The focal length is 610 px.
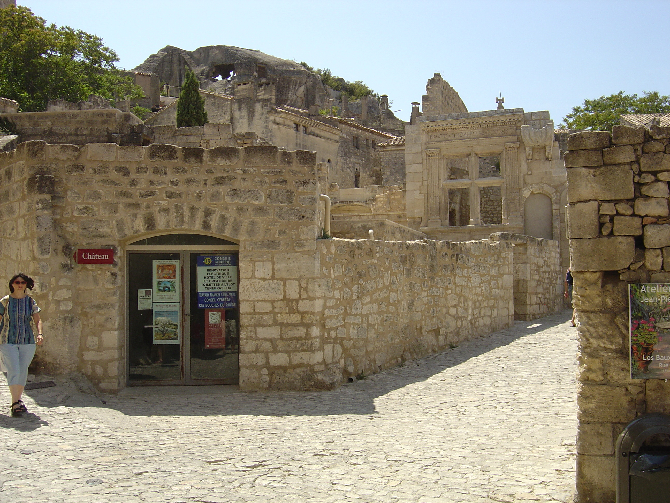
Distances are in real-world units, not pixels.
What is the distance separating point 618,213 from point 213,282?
4900 millimetres

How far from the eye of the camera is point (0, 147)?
9469mm

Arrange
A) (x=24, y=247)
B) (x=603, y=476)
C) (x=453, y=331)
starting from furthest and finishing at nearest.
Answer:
(x=453, y=331)
(x=24, y=247)
(x=603, y=476)

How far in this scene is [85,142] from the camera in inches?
425

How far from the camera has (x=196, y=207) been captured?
7223mm

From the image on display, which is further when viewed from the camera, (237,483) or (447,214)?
(447,214)

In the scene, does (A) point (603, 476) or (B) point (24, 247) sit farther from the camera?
(B) point (24, 247)

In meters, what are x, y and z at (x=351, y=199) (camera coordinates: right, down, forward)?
(0.64, -1.95, 23.17)

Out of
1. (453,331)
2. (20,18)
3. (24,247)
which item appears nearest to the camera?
(24,247)

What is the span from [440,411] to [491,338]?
5255 mm

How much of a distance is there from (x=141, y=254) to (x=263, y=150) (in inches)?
77.4

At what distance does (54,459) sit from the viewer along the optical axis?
4551 mm

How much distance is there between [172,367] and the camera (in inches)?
295

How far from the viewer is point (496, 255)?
12102 millimetres

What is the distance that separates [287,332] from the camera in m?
7.20

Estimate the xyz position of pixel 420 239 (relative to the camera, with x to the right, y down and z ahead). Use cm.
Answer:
(214, -31, 1538)

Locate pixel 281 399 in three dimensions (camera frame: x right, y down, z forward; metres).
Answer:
(-0.59, 1.64, 6.81)

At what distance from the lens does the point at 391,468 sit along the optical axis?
4.47 meters

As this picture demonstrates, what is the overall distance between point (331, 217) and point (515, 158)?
7.65 metres

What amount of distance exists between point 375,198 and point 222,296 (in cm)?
1588

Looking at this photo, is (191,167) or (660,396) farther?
(191,167)

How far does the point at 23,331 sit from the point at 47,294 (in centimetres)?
104

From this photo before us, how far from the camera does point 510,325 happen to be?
12766 mm
